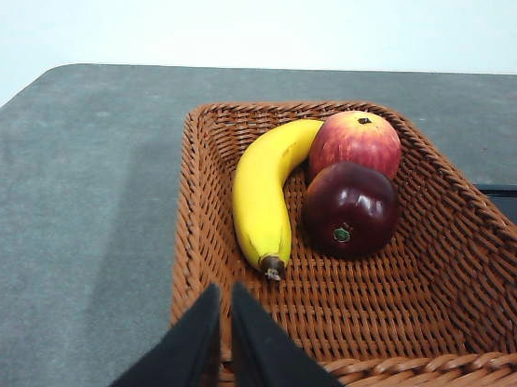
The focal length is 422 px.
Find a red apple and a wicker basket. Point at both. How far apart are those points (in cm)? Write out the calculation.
Red apple: pixel (354, 141), depth ≈ 31.6 cm
Wicker basket: pixel (201, 204), depth ≈ 26.2 cm
Offset in the image plane ≈ 12.0 cm
Depth offset = 31.6 - 26.2 = 5.4 cm
Total distance = sqrt(offset in the image plane^2 + depth offset^2) = sqrt(12.0^2 + 5.4^2) = 13.2 cm
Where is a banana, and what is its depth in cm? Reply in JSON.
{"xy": [261, 195], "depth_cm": 29.0}
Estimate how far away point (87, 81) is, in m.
0.630
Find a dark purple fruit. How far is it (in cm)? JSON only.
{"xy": [350, 207], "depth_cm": 26.9}
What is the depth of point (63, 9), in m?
0.650
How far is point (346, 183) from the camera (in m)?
0.276
